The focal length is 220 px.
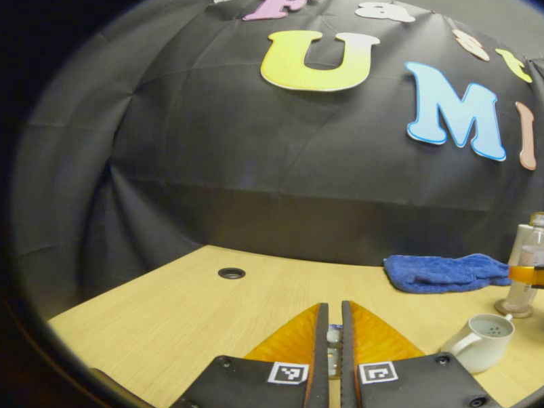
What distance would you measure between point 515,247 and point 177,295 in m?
0.91

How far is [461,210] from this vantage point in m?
0.43

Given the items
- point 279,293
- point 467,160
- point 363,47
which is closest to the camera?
point 279,293

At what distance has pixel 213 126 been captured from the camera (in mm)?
563

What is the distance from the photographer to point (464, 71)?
0.38 m

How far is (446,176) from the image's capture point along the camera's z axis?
43.9 cm

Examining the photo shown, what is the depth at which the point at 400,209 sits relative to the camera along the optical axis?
480 millimetres

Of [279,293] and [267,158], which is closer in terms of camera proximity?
[279,293]

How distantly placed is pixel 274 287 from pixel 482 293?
471 mm

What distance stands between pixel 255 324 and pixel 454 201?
23.34 inches

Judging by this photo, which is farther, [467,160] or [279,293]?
[467,160]

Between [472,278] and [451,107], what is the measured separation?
1.832ft

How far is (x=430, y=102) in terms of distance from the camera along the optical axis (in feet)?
1.42

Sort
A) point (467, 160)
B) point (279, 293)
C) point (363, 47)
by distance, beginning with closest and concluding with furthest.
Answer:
point (279, 293), point (467, 160), point (363, 47)

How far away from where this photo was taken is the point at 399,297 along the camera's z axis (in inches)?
13.08

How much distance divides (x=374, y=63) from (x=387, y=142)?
307 millimetres

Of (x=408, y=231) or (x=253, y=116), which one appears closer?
(x=408, y=231)

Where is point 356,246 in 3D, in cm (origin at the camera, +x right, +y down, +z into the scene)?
(21.5, 12.7, 52.1)

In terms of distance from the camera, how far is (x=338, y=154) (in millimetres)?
506

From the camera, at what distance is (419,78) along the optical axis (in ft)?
1.43

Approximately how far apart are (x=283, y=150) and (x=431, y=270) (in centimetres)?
50.3

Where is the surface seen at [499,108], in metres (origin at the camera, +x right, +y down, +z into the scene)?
(0.737, -0.406, 0.353)

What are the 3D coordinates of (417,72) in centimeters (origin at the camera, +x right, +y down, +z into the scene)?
(40.2, -47.5, 43.5)
